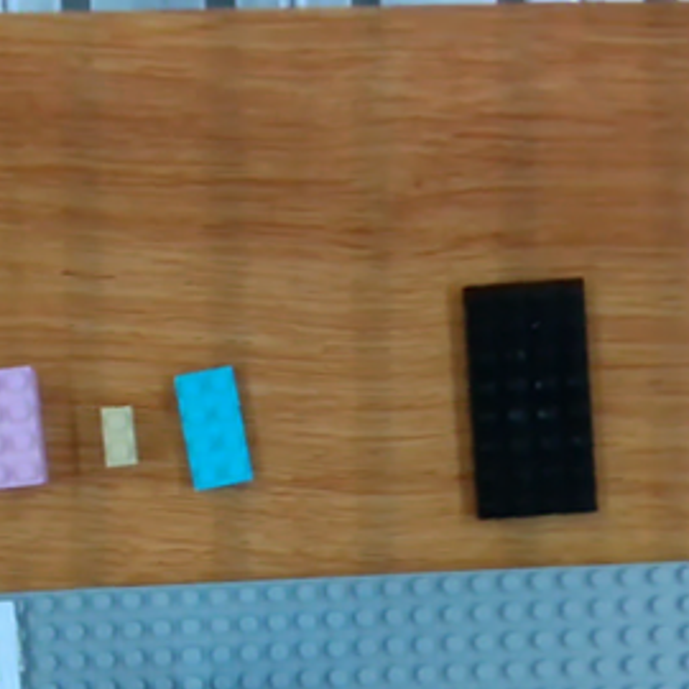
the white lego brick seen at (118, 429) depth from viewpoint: 307 millimeters
